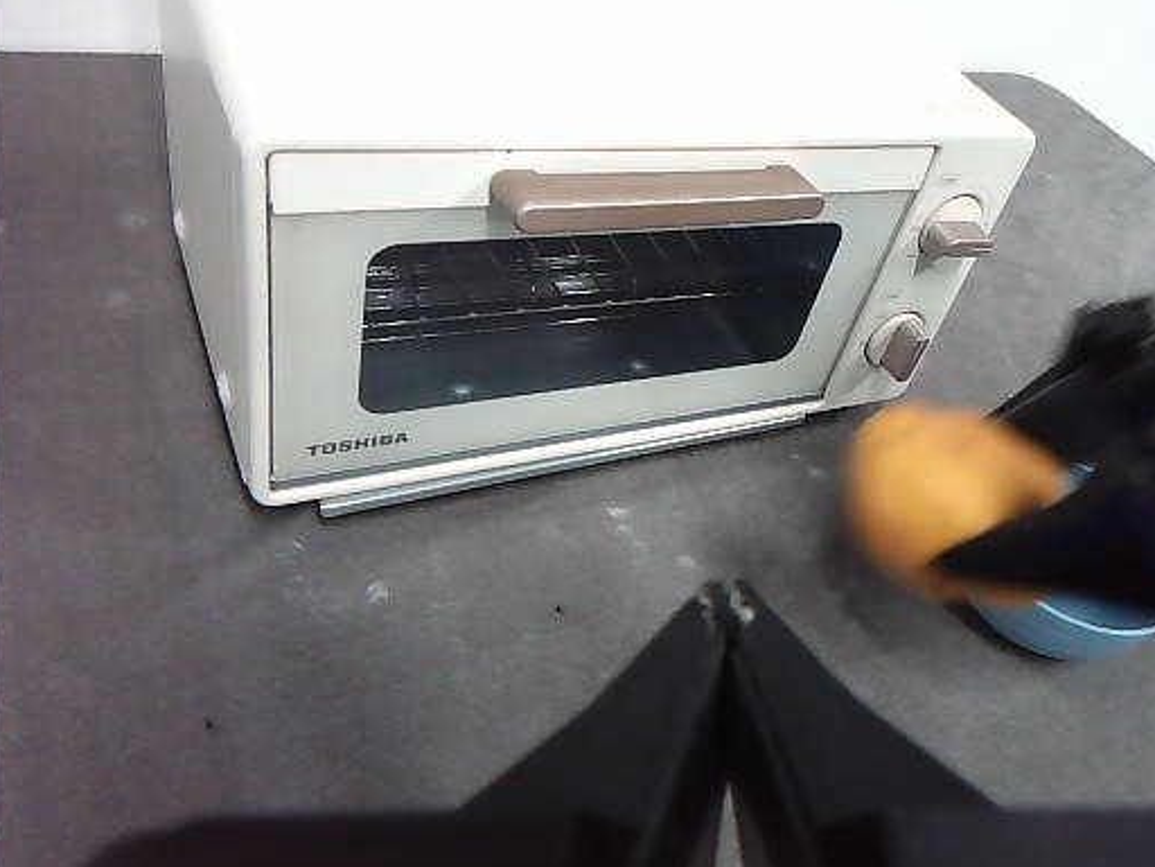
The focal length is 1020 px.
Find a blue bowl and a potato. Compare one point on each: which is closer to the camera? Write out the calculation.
Blue bowl: at (1070, 622), depth: about 48.1 cm
Potato: at (946, 500), depth: about 38.5 cm
Depths: 38.5 < 48.1
Closer: potato
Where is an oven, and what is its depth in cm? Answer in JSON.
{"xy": [576, 204], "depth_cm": 36.5}
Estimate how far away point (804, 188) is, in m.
0.418
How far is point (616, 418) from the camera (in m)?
0.514
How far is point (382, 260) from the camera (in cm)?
38.2
